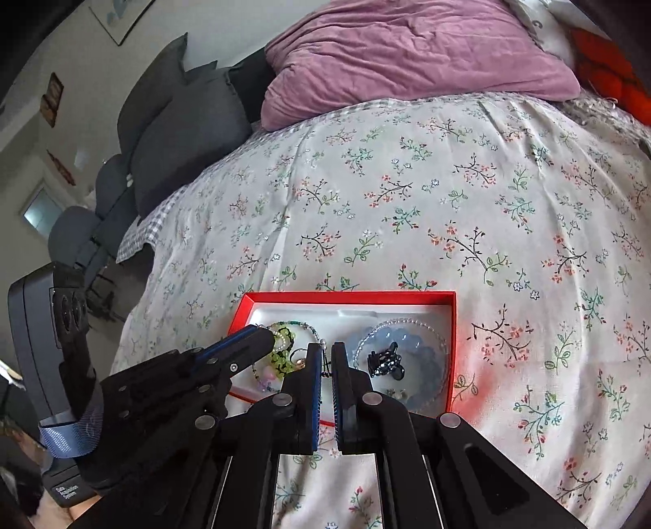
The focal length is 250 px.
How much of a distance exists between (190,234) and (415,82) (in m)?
0.598

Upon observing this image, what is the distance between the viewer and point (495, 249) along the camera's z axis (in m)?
0.193

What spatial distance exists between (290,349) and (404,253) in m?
0.139

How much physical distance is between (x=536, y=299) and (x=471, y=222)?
0.329 ft

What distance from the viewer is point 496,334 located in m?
0.162

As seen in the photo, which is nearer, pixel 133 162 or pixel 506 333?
pixel 506 333

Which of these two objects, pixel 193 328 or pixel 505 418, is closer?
pixel 505 418

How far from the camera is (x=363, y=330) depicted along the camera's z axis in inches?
6.91

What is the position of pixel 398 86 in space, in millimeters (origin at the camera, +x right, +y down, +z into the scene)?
(151, -417, 385)

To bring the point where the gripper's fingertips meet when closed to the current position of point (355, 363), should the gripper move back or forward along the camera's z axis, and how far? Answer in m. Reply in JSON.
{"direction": "forward", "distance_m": 0.031}

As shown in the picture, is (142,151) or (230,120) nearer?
(230,120)

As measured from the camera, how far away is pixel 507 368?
14.4 cm

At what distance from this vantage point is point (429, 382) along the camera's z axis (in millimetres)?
134

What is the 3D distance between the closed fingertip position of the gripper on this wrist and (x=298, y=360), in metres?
0.062

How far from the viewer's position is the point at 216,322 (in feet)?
0.951

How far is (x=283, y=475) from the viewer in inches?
6.68

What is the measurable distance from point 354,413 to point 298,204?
12.08 inches

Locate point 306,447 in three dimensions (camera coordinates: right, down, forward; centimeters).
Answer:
(-0.6, 4.8, 6.4)

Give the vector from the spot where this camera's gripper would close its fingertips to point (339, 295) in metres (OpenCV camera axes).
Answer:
(0.008, -0.030, 0.055)

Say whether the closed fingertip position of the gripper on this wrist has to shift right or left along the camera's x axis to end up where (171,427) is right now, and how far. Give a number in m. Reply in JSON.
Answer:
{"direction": "left", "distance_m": 0.050}

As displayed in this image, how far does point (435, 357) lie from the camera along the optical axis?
0.140m

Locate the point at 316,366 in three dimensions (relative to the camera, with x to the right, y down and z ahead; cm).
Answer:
(-0.4, 3.2, 9.8)

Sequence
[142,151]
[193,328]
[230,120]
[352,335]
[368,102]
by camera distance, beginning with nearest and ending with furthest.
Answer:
1. [352,335]
2. [193,328]
3. [368,102]
4. [230,120]
5. [142,151]

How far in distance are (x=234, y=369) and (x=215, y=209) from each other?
41.4 cm

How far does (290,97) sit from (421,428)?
2.132 ft

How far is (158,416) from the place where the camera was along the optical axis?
0.086 metres

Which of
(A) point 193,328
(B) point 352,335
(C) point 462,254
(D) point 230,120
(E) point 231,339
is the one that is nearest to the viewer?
(E) point 231,339
